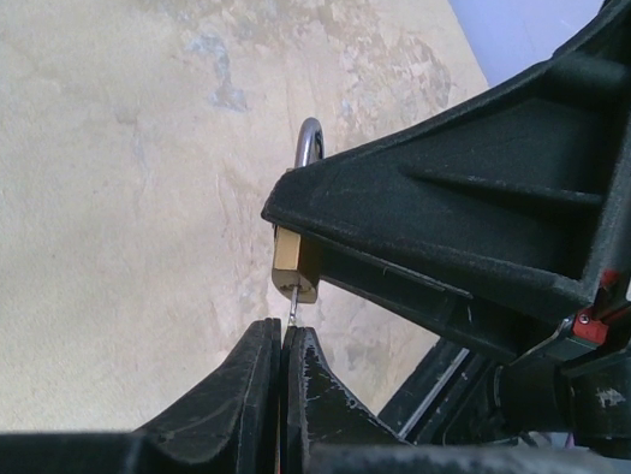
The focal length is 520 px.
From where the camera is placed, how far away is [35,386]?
23.9 cm

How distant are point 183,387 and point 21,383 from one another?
0.08 meters

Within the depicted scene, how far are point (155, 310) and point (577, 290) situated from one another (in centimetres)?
23.3

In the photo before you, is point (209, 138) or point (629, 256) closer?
point (629, 256)

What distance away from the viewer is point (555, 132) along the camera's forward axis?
13.1cm

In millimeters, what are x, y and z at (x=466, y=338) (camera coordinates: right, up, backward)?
(50, -33, -169)

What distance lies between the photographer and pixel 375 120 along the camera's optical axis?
44.9cm

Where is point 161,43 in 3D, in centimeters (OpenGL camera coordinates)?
(-9.8, 12.2, -32.9)

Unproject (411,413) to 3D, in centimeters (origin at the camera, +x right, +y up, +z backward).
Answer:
(7.4, -13.5, -39.2)

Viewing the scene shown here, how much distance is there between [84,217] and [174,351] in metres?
0.09

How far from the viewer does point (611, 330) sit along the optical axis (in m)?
0.12

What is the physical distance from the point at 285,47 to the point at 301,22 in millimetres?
34

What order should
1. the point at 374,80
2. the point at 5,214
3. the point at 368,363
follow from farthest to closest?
the point at 374,80
the point at 368,363
the point at 5,214

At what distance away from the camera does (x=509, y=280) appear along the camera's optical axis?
4.34 inches

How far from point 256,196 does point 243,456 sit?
292 mm

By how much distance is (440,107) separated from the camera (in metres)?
0.52

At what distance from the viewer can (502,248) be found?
12.3cm

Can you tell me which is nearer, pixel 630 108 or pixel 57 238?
pixel 630 108

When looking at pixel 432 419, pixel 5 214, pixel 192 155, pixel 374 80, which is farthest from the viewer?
pixel 374 80

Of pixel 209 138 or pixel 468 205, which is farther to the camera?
pixel 209 138

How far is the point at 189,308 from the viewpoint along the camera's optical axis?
0.981ft

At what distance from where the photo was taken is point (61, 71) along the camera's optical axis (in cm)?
28.3

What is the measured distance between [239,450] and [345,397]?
29 mm
